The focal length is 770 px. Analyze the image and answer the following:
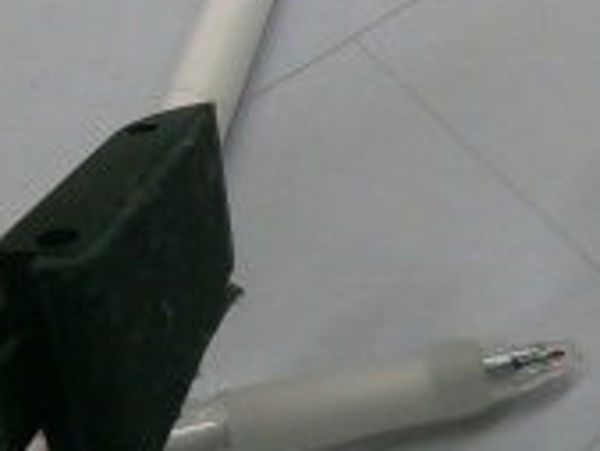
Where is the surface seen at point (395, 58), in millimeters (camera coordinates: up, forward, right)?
(35, 159, 20)

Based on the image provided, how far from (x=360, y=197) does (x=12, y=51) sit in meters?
0.08

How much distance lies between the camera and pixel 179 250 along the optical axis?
95 mm

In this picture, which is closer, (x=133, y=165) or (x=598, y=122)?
(x=133, y=165)

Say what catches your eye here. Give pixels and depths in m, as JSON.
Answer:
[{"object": "pen", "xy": [371, 395], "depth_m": 0.116}]

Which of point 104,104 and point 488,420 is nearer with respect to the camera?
point 488,420

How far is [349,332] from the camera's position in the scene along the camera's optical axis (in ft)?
0.43

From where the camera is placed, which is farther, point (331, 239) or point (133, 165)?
point (331, 239)

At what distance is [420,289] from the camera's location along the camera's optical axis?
0.13m

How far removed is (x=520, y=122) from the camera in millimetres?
147

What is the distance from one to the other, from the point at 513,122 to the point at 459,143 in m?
0.01

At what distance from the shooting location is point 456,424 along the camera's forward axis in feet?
0.39

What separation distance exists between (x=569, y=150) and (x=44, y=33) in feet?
0.37

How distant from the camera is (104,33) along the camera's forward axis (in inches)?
6.88

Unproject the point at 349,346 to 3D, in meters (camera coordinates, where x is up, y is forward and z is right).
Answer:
(-0.020, 0.129, 0.009)

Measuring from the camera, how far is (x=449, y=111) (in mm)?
151

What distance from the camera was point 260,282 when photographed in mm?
138

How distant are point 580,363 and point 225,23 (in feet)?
0.31
